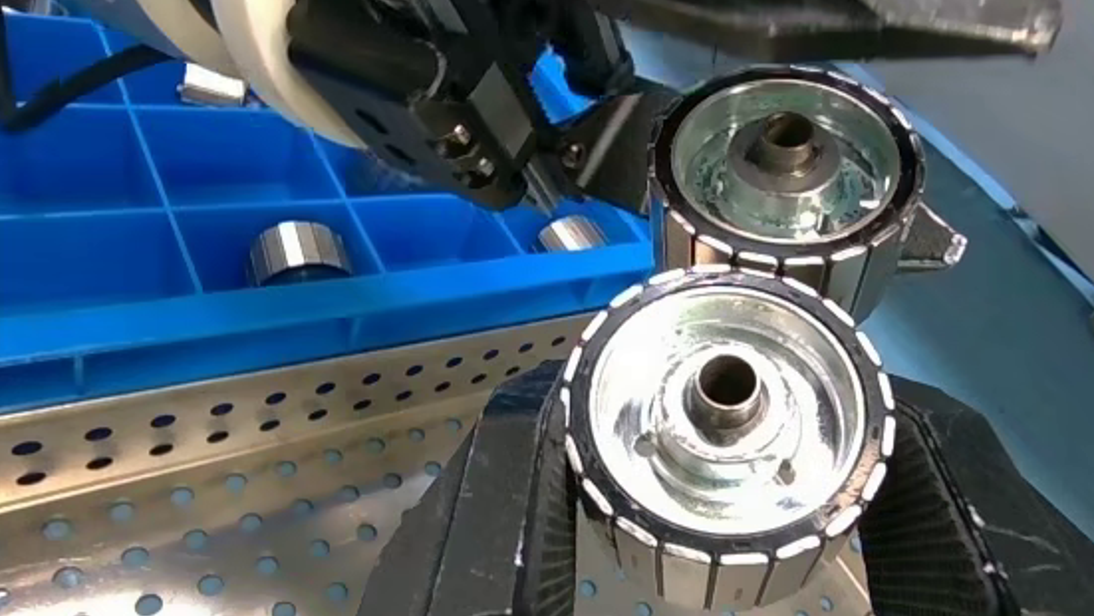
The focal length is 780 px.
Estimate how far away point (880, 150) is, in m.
0.101
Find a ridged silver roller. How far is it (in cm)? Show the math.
Position in the image: (725, 396)
Edge pixels: (717, 267), (744, 606)
Span in the image = √((744 - 717)² + (606 - 267)²) = 340 px
Actual span ≈ 3.7 cm
Distance from the camera = focal length × actual span / span in the image = 780 × 3.7 / 340 = 8.5 cm
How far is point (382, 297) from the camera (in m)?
0.223
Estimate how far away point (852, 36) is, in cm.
8.3
